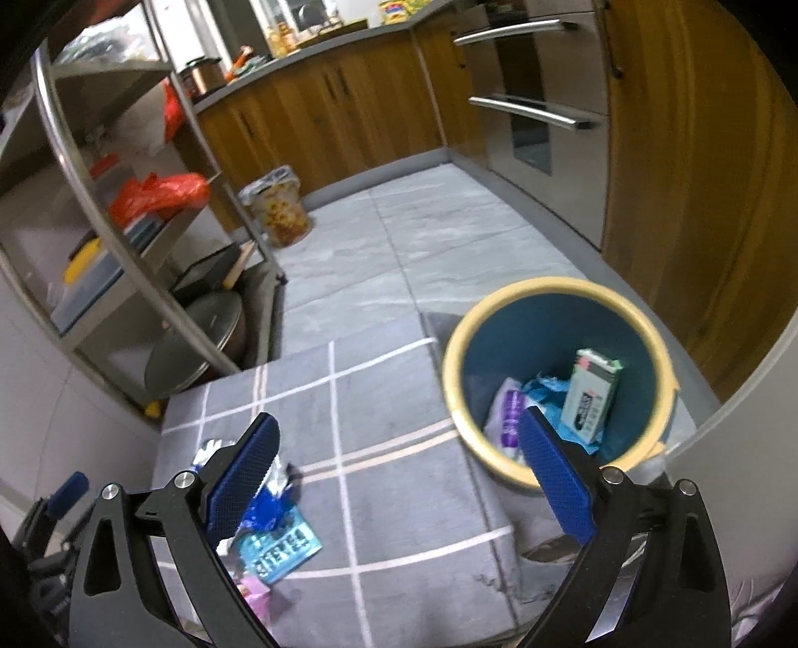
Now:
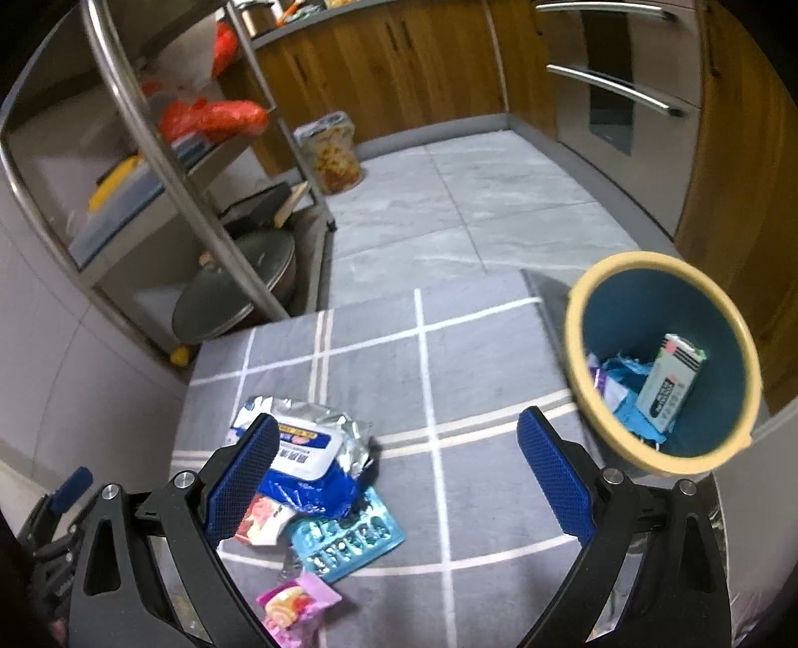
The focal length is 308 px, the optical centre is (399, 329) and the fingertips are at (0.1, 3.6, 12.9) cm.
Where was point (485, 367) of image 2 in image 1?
[382, 405]
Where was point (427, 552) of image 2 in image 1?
[339, 558]
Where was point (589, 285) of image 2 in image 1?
[473, 321]
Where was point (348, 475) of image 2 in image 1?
[274, 497]
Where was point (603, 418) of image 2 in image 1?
[475, 443]
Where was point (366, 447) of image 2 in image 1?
[285, 475]
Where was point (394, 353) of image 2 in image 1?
[312, 398]
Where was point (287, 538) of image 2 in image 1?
[236, 550]
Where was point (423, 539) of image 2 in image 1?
[335, 547]
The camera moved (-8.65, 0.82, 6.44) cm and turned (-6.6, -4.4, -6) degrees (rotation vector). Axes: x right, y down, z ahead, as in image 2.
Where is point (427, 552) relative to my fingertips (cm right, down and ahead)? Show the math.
Match in image 1: (339, 558)
Lens distortion: too large to triangulate
Depth ≈ 20.6 cm
Right of the camera ≈ 2.3 cm
Down from the camera ≈ 18.5 cm
From the fingertips = (right, down, depth) - fingertips = (2.3, 18.5, 20.6) - (0.1, 3.6, 12.9) = (2.2, 14.9, 7.7) cm
Would closing now pinch that exact spot? no
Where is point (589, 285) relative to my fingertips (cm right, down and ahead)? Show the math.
Match in image 1: (473, 321)
Lens distortion: too large to triangulate
Depth ≈ 27.9 cm
Right of the camera ≈ 20.1 cm
Down from the camera ≈ -4.7 cm
From the fingertips = (right, down, depth) - fingertips = (20.1, -4.7, 27.9) - (0.1, 3.6, 12.9) = (20.0, -8.3, 15.0) cm
Would closing now pinch that exact spot? no
